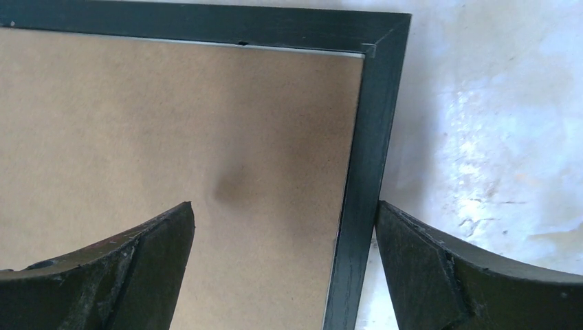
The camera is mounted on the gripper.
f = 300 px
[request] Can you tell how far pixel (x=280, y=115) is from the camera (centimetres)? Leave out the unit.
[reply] 15.0
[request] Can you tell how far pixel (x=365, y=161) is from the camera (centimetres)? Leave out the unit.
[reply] 14.3
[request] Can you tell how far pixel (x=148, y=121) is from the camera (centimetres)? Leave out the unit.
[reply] 16.9
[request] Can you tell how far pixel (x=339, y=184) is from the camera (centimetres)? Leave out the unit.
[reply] 15.0
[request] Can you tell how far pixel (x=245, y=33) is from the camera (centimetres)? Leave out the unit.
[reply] 14.3
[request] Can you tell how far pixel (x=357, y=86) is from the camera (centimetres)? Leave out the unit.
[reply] 13.6
